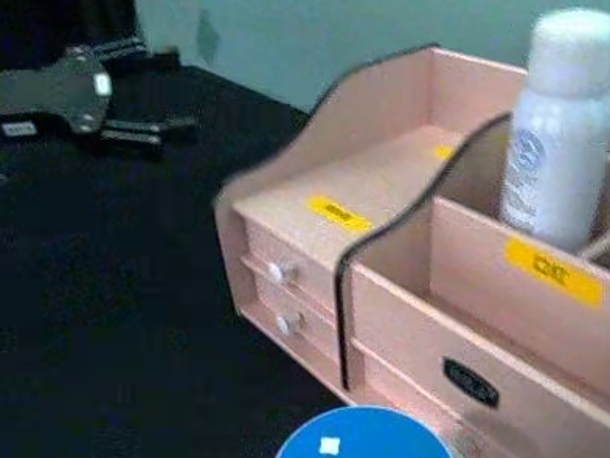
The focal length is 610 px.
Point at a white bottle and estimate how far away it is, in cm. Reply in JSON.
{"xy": [565, 109], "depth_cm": 25.1}
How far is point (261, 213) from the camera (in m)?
0.36
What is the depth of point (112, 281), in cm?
45.9
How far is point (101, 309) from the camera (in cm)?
43.2
